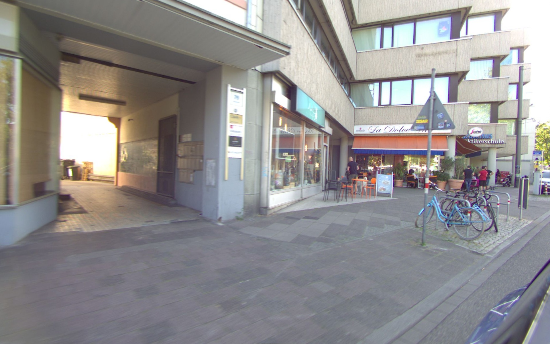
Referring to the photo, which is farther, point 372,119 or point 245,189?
point 372,119

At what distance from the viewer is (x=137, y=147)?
12838 mm

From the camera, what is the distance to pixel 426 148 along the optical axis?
18.2m

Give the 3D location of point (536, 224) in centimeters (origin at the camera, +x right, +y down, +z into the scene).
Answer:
(775, 156, 830)

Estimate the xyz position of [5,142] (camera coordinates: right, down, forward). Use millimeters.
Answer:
(-3969, -379, 4250)

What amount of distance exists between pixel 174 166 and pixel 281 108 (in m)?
3.91

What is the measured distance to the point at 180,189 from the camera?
29.6ft

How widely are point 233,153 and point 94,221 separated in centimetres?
325

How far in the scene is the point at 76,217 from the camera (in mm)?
6322

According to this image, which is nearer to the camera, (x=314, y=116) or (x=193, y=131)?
(x=193, y=131)

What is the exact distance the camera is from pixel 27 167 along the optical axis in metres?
4.84

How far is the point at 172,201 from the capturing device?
9.10 metres

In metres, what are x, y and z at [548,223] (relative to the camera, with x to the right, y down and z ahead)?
(8.44, 1.59, 8.65)

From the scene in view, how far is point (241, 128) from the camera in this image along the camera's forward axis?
274 inches

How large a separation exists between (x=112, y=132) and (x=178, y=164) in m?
10.5

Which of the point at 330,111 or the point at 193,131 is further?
the point at 330,111

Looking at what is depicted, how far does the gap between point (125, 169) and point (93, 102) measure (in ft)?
12.5

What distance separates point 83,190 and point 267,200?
30.2 ft

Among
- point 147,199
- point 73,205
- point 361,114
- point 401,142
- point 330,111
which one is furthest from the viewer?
point 361,114

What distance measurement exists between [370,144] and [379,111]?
2.29 m

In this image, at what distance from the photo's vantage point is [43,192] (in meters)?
5.78

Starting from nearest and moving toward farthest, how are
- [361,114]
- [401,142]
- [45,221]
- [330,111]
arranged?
[45,221]
[330,111]
[401,142]
[361,114]

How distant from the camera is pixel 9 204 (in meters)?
4.25
